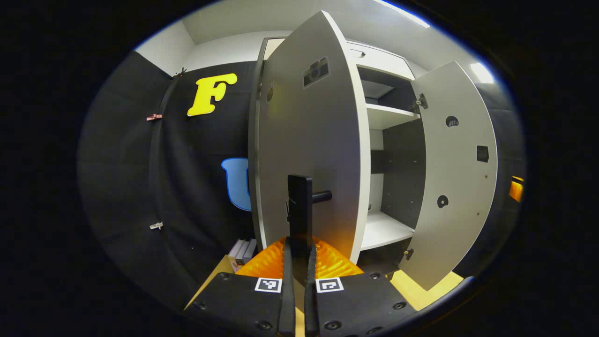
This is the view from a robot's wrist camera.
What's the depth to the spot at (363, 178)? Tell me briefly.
Somewhere near 94mm.
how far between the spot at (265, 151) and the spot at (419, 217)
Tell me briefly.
Just about 515mm.
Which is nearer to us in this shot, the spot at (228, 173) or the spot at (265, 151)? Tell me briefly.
The spot at (265, 151), by the look of it.
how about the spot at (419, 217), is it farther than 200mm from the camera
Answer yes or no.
Yes.
